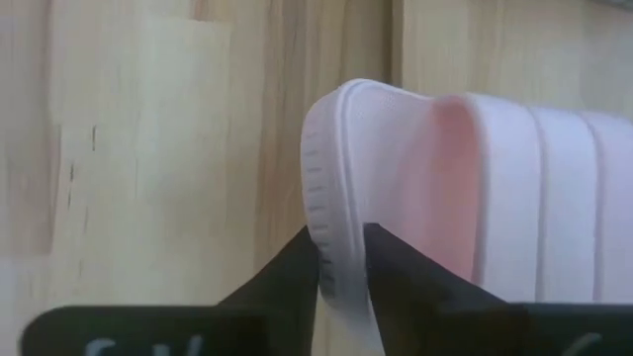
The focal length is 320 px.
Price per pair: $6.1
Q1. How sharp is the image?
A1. The image is somewhat soft and blurry, especially around the dark shapes at the bottom.

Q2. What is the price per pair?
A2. The price per pair is $6.1.

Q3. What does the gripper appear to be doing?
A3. It appears to be gripping the edge of a soft, pale pink item to pick it up or move it.

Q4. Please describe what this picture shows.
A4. Dark gripper fingers reach up from the bottom to a pale pink, curved item that looks like a slipper, over a light wooden surface.

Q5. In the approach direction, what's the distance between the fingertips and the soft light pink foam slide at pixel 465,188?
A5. Around 1.5 centimetres forward.

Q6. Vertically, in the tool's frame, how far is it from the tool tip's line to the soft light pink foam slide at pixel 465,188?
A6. 1.1 centimetres up relative to the gripper axis.

